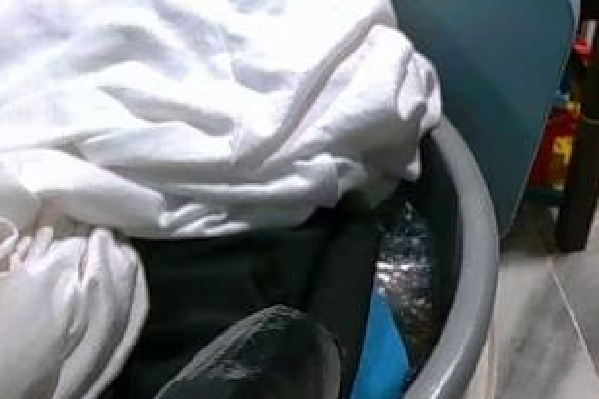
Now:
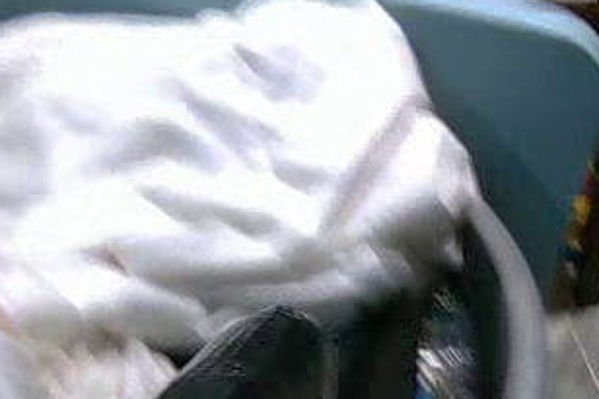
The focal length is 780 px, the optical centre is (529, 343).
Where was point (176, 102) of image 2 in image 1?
[144, 8]
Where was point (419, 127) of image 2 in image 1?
[383, 40]
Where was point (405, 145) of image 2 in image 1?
[368, 56]
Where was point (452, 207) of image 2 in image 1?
[411, 118]
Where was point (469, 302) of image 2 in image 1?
[429, 215]
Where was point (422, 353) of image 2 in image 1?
[379, 260]
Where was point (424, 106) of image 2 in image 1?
[391, 20]
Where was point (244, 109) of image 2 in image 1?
[210, 15]
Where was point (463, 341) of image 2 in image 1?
[422, 253]
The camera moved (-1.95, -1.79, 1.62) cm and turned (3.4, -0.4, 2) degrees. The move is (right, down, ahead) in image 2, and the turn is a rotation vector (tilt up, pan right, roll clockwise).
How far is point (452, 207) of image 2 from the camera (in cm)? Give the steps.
Same point in image 1: (411, 118)
Lens distortion: small
Corrected for the turn = (411, 118) rotated by (-3.4, 0.4, -2) degrees = (411, 172)
Parallax in x = 411 - 452 = -41 px
Pixels from centre = 411 - 529 = -118 px
Depth = (focal length * move right - pixels from centre * move ahead) / parallax = (780 * (-1.95) - (-118) * 1.62) / (-41) = (-1521 - (-191.16)) / (-41) = -1329.84 / (-41) = 32.4 cm
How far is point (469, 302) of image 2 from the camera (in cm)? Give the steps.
Same point in image 1: (429, 215)
Lens distortion: small
Corrected for the turn = (429, 215) rotated by (-3.4, 0.4, -2) degrees = (432, 266)
Parallax in x = 432 - 469 = -37 px
Pixels from centre = 432 - 529 = -97 px
Depth = (focal length * move right - pixels from centre * move ahead) / parallax = (780 * (-1.95) - (-97) * 1.62) / (-37) = (-1521 - (-157.14)) / (-37) = -1363.86 / (-37) = 36.9 cm
